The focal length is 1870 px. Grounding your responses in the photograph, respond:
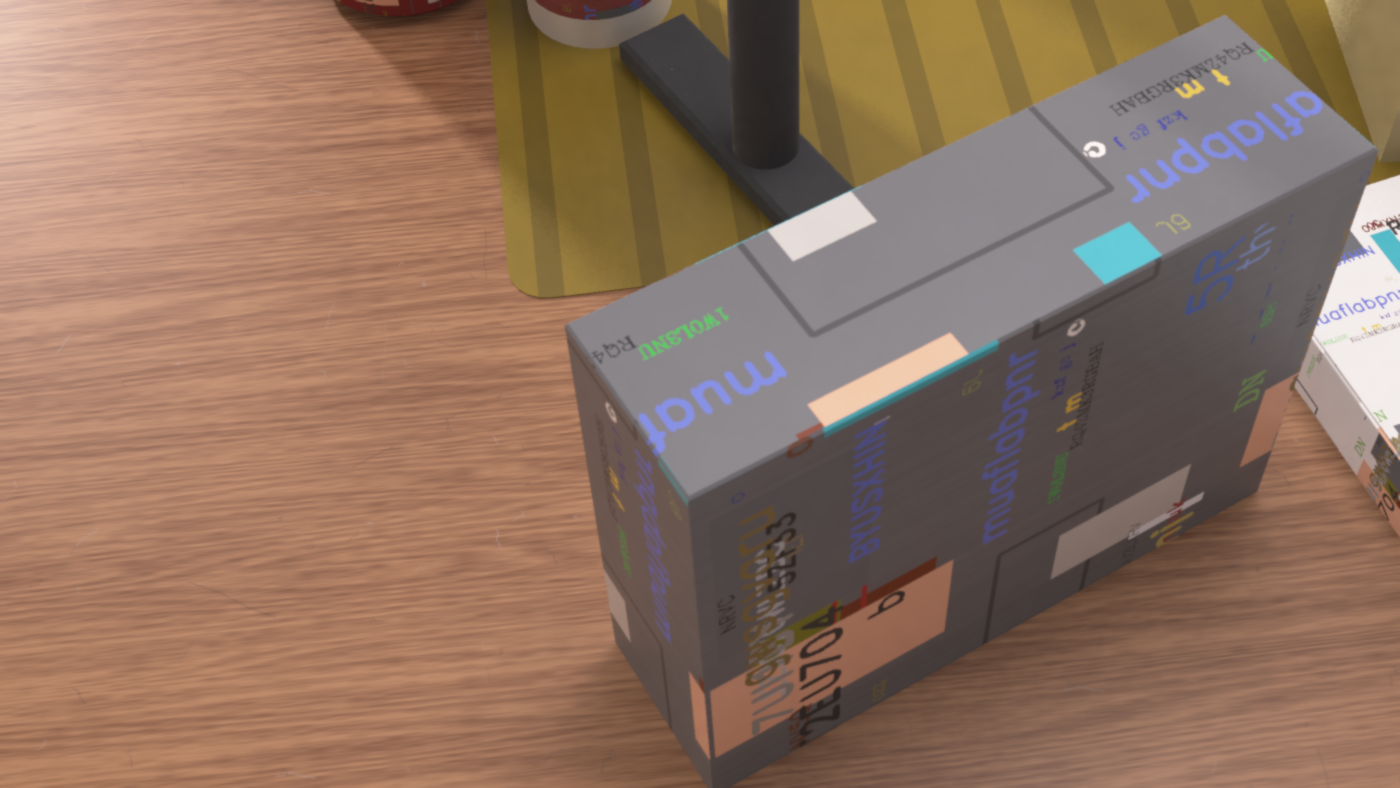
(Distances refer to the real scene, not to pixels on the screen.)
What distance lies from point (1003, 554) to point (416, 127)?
0.309 m

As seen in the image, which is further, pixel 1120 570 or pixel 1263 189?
pixel 1120 570

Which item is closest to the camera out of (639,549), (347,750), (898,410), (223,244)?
(898,410)

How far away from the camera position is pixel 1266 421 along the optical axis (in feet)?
1.864

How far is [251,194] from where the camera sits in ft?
2.311

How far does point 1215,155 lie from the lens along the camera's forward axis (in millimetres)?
479

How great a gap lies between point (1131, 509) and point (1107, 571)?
1.30 inches

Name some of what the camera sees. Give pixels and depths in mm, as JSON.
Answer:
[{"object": "box", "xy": [957, 390], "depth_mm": 453}]

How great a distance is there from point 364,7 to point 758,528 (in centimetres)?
38.4

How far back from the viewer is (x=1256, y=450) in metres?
0.580

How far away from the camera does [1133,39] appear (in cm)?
73.3

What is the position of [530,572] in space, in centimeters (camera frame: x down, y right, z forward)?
(5.7, -5.4, 60.0)

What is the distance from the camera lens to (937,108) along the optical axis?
0.715 metres

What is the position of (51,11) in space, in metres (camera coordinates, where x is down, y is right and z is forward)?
(-0.158, -0.267, 0.771)

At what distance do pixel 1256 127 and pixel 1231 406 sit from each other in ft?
0.315

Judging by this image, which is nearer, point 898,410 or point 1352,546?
point 898,410

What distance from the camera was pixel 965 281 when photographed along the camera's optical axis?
0.458m

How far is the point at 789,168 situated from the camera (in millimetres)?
683
